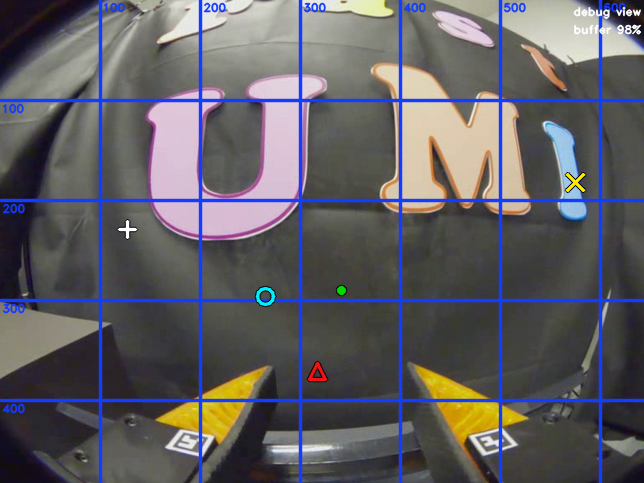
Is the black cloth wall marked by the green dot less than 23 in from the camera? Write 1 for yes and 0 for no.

1

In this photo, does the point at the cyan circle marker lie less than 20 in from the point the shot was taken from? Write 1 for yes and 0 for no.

1

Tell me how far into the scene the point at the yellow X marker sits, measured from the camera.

about 12.8 in

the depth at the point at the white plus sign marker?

about 11.2 in

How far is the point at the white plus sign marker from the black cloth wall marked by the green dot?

about 11.1 in

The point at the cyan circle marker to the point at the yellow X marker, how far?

about 21.8 in

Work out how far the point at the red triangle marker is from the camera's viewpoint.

about 12.0 in

